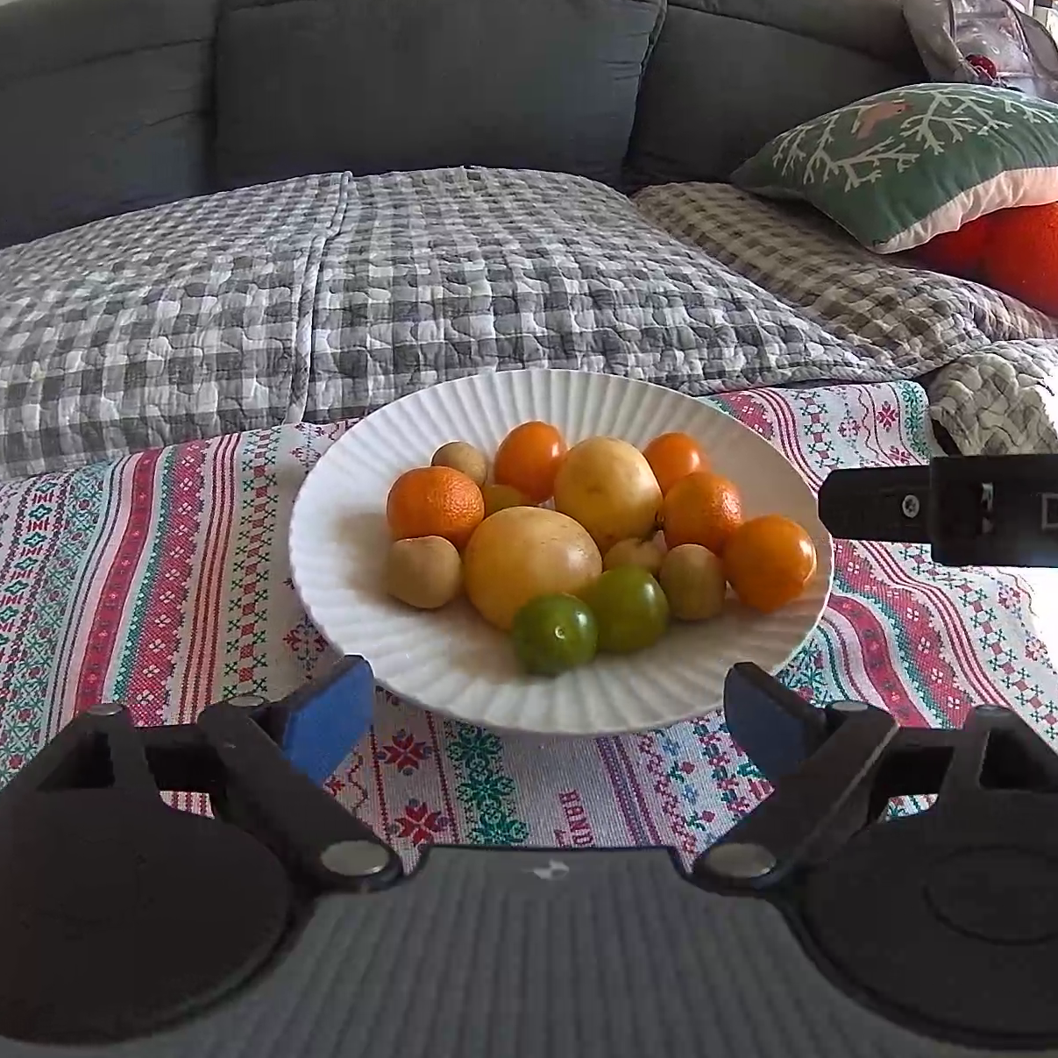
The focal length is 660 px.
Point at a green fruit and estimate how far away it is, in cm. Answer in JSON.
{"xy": [554, 634], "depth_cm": 20.0}
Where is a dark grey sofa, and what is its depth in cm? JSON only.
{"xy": [429, 68], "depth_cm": 65.5}
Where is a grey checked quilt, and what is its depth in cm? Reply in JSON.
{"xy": [359, 287], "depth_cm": 38.0}
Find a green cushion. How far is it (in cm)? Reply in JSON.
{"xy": [938, 156], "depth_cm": 42.2}
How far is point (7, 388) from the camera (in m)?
0.299
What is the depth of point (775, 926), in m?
0.049
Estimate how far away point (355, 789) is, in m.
0.194
